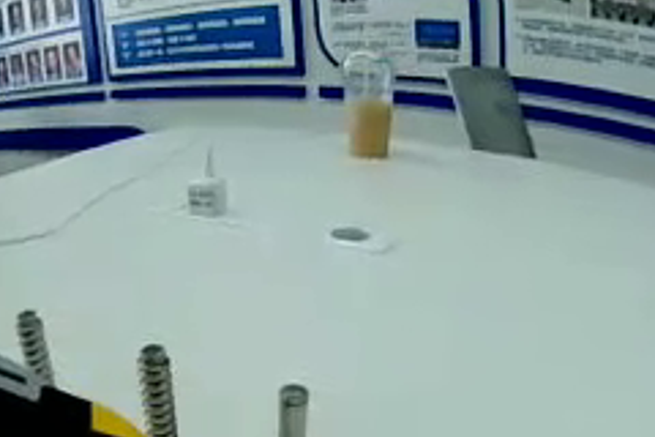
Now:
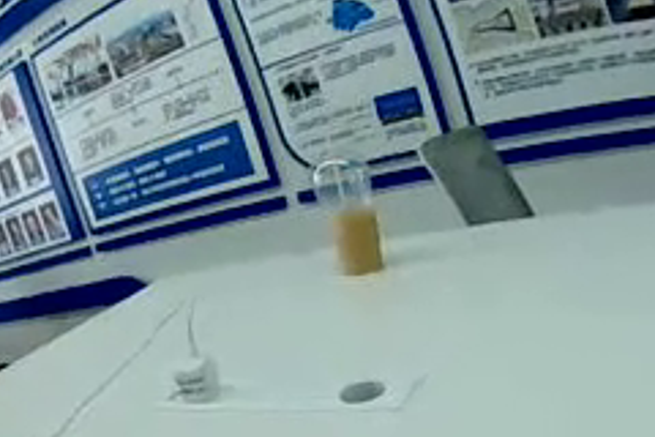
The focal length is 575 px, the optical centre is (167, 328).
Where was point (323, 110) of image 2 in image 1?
[363, 17]
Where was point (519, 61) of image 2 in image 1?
[565, 30]
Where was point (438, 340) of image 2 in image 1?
[425, 216]
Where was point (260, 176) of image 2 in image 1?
[287, 61]
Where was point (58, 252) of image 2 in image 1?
[72, 91]
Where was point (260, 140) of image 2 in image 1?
[296, 29]
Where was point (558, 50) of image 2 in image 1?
[604, 33]
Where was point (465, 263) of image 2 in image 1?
[468, 176]
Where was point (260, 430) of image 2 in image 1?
[258, 242]
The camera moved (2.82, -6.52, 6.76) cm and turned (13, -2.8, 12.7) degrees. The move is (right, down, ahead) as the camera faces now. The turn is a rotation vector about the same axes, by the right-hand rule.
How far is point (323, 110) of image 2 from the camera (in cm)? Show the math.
Match in image 1: (363, 17)
Lens distortion: too large to triangulate
Depth ~ 207.1 cm
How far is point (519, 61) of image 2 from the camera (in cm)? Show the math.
Match in image 1: (565, 30)
Lens distortion: too large to triangulate
Depth ~ 153.4 cm
